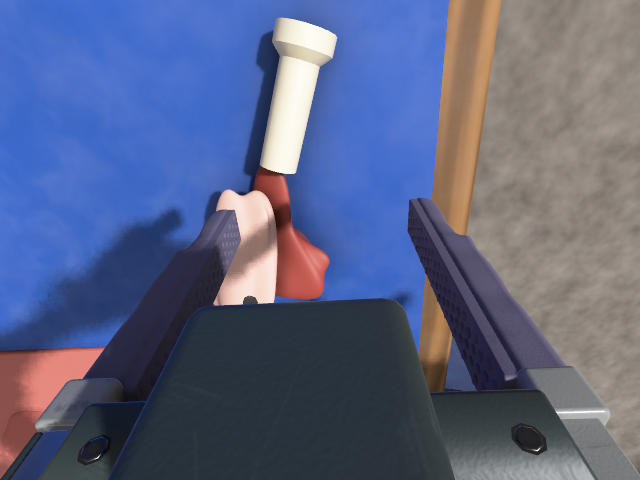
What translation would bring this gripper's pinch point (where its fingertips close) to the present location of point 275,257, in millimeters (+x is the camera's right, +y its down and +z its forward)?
(-37, 24, 117)

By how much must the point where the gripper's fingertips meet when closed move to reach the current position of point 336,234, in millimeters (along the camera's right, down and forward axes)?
(14, 4, 161)

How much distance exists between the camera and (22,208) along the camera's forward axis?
32.2cm

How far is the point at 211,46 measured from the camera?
0.256 metres

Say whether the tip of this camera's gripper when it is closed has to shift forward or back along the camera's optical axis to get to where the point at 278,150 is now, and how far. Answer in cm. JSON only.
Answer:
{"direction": "forward", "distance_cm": 8.2}

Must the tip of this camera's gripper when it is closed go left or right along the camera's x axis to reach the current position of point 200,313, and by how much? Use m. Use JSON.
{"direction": "left", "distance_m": 0.018}

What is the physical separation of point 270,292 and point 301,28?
0.625 feet

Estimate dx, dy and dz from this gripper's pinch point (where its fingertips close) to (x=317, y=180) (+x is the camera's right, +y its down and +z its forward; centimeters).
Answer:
(-0.3, -4.2, 13.6)

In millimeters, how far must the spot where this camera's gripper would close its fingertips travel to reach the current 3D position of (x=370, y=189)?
149

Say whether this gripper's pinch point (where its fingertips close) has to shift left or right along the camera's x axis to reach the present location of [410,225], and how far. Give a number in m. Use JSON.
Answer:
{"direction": "right", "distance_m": 0.040}

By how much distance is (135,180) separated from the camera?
307 millimetres

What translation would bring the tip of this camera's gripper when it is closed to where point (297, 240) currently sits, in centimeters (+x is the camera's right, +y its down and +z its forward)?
(-2.0, 1.0, 13.1)

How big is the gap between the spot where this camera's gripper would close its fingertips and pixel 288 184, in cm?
14.6

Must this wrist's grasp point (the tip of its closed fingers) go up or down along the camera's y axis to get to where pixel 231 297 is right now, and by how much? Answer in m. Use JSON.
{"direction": "down", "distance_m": 0.057}

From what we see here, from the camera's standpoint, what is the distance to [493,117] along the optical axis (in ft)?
3.287

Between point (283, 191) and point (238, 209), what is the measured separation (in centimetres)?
3.8

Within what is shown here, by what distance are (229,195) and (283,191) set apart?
4.2 cm

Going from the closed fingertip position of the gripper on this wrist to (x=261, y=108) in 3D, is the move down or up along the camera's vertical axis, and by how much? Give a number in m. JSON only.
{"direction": "up", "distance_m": 0.093}

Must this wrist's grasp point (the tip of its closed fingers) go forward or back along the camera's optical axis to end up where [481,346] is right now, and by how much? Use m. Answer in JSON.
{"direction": "back", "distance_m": 0.082}

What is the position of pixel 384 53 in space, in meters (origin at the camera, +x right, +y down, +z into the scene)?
(0.047, -0.135, 0.256)
